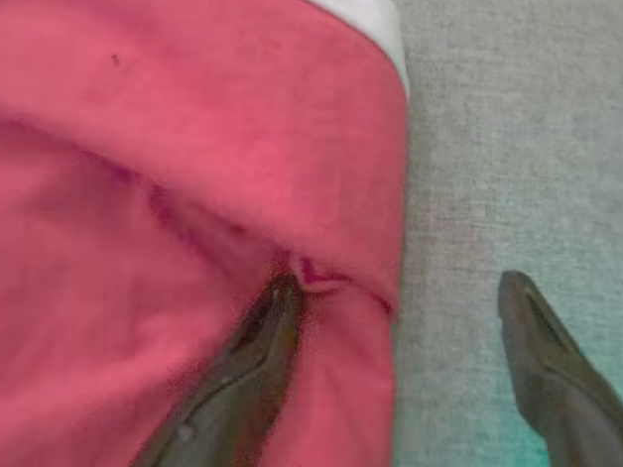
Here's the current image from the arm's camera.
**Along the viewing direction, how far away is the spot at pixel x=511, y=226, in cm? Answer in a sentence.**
The spot at pixel x=511, y=226 appears at a camera distance of 11.7 cm.

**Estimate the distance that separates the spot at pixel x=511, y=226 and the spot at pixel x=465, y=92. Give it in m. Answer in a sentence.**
The spot at pixel x=511, y=226 and the spot at pixel x=465, y=92 are 0.048 m apart.

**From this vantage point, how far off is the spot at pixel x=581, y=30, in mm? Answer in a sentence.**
The spot at pixel x=581, y=30 sits 148 mm from the camera.

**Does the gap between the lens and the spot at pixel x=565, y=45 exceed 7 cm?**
Yes.

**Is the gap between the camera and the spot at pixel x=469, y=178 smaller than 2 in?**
No.

